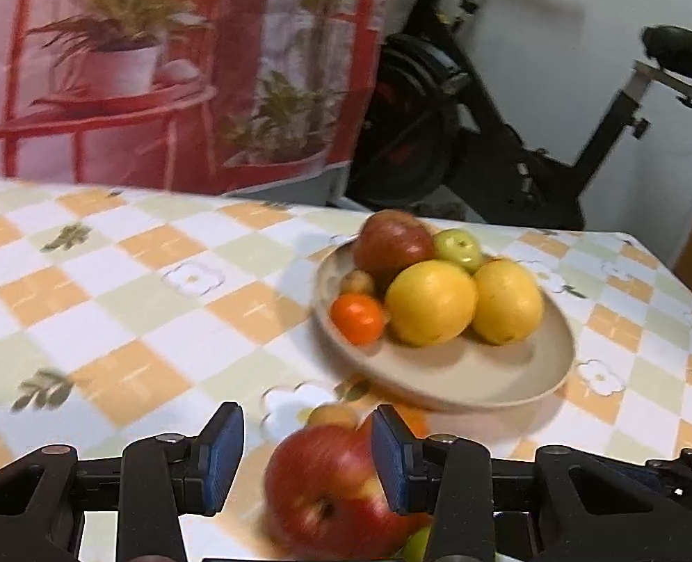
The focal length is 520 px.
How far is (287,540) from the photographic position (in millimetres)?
202

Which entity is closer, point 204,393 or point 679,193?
point 204,393

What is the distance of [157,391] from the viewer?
0.282 m

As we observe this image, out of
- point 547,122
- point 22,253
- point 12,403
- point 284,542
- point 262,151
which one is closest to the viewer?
point 284,542

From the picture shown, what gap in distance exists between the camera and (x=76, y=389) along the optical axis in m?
0.267

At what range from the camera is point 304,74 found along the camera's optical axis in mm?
1126

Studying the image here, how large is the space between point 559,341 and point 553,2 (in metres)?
1.324

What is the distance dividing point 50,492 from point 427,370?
0.287 meters

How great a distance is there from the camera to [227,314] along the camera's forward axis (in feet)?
1.155

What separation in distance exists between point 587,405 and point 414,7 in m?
1.239

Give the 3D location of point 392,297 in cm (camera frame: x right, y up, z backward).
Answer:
(3.0, -1.1, -33.9)

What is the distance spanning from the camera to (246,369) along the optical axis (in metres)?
0.313

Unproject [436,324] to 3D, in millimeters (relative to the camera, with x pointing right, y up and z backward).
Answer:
(58, -28, -329)

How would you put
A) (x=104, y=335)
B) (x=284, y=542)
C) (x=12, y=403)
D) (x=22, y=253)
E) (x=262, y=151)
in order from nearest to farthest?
(x=284, y=542), (x=12, y=403), (x=104, y=335), (x=22, y=253), (x=262, y=151)

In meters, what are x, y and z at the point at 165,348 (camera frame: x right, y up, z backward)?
(-0.113, -0.042, -0.312)

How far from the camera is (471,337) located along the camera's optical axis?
0.377 metres

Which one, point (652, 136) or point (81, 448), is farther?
point (652, 136)

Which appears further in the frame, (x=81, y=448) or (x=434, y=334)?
(x=434, y=334)

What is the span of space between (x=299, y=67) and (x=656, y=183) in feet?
3.369

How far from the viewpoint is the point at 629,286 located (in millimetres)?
514

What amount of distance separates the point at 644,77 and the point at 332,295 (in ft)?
3.412

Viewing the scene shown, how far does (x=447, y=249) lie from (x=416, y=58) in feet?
3.495

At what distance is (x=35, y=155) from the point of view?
0.724 metres
